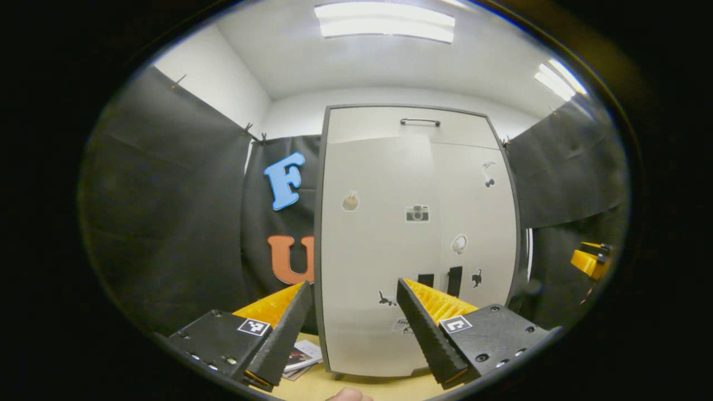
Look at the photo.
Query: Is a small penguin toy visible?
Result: nope
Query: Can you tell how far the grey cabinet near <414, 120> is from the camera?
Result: approximately 43.6cm
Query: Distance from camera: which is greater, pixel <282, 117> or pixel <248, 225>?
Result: pixel <282, 117>
